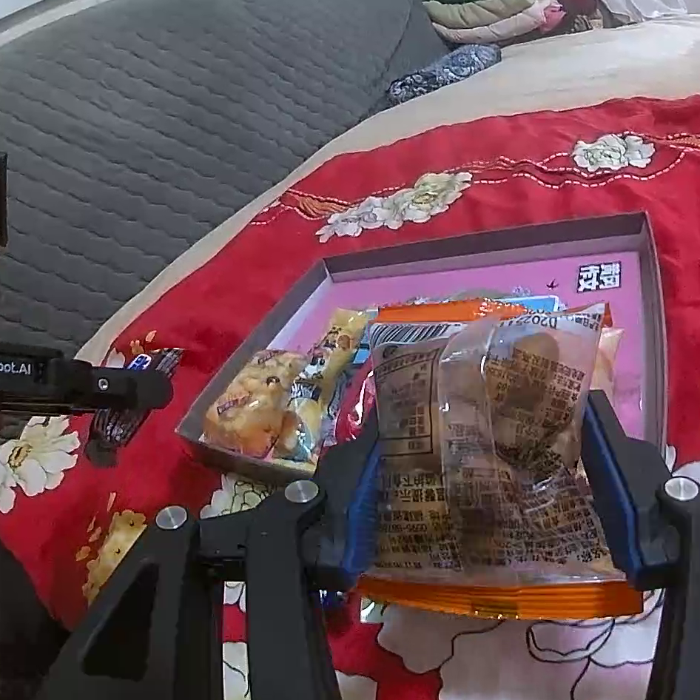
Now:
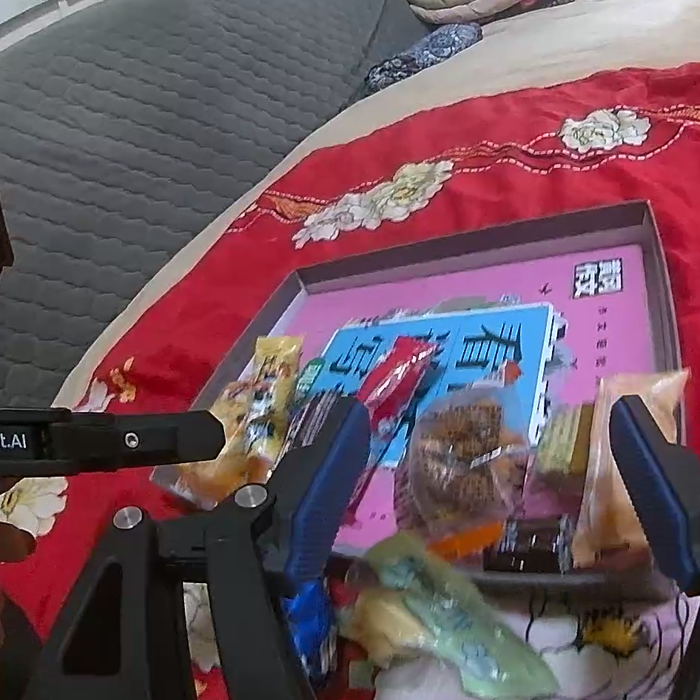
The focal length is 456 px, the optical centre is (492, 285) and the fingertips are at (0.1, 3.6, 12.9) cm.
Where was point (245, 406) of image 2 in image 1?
[276, 370]
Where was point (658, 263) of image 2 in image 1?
[652, 267]
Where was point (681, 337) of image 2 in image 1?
[668, 325]
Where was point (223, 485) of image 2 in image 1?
[249, 437]
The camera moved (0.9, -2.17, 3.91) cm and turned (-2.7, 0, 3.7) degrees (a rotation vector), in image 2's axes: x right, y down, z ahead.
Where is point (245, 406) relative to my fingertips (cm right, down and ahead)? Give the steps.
In image 1: (276, 370)
Lens distortion: too large to triangulate
Depth by eye: about 24.6 cm
Right of the camera: about -15.4 cm
Down from the camera: about 7.5 cm
Offset = (right, down, depth) - fingertips = (-15.4, 7.5, 24.6) - (0.1, 3.6, 12.9) = (-15.5, 3.9, 11.7) cm
Would the fingertips close on that exact spot? no
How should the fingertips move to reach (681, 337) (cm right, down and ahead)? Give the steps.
In image 1: (668, 325)
Lens distortion: small
With the camera's turn undone = (668, 325) rotated by (2.7, 0, -3.7) degrees = (669, 292)
Disparity in y = 292 - 337 = -45 px
Pixels from centre = 292 - 285 = 7 px
Depth = (focal length * move down - pixels from centre * move ahead) / disparity = (456 * (-2.17) - 7 * 3.91) / (-45) = (-989.52 - 27.37) / (-45) = -1016.89 / (-45) = 22.6 cm
Right of the camera: about 10.1 cm
Down from the camera: about 2.7 cm
Offset = (right, down, depth) - fingertips = (10.1, 2.7, 22.6) - (0.1, 3.6, 12.9) = (10.0, -0.9, 9.7) cm
Would the fingertips close on that exact spot? no
